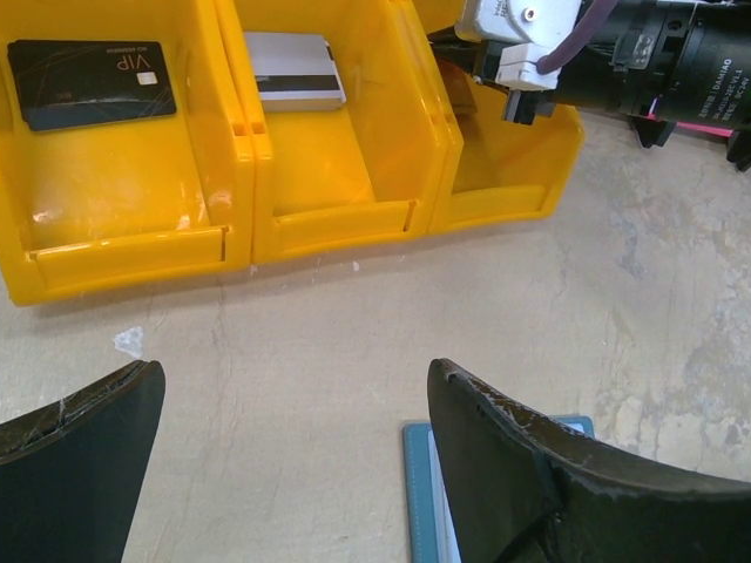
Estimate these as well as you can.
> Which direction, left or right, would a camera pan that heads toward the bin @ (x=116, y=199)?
left
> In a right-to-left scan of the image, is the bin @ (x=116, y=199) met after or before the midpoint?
after
